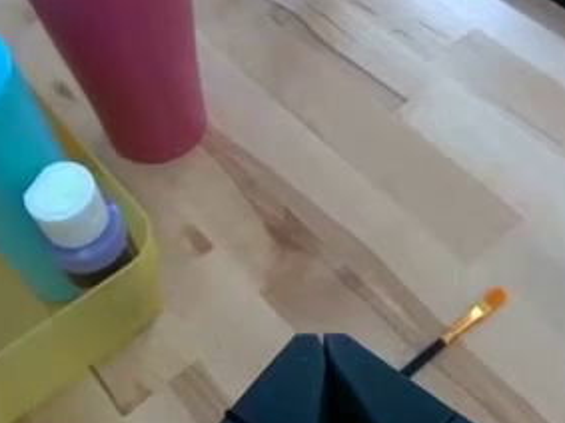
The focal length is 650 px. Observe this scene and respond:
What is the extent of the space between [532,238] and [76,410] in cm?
23.9

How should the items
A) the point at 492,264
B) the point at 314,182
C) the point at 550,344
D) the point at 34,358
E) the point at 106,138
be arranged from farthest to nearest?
the point at 106,138 > the point at 314,182 > the point at 492,264 > the point at 550,344 > the point at 34,358

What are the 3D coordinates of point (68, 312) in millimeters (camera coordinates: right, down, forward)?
(-84, 40, 252)

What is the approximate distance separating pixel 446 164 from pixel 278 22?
0.15m

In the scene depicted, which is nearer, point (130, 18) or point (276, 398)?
point (276, 398)

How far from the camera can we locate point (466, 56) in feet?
1.32

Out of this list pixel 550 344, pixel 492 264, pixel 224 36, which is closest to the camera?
pixel 550 344

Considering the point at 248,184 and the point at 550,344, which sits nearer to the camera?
the point at 550,344

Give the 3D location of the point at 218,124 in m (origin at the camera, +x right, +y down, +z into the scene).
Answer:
(-0.038, -0.050, 0.385)

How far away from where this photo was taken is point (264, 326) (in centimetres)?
31.4

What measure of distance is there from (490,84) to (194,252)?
200 millimetres

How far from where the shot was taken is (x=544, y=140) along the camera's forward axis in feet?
1.20

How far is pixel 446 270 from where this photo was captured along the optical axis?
0.33 meters

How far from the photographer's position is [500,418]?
28.4 centimetres

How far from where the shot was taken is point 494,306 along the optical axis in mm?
312

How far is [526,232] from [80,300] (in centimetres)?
22.1

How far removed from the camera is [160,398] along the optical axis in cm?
29.7

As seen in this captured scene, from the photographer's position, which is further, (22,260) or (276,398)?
(22,260)

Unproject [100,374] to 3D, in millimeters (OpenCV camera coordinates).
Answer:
(-87, 78, 305)

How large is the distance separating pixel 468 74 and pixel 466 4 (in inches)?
2.37

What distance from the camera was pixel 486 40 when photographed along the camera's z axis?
409mm

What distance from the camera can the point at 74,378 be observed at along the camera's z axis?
299 mm

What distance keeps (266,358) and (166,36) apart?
0.15 meters
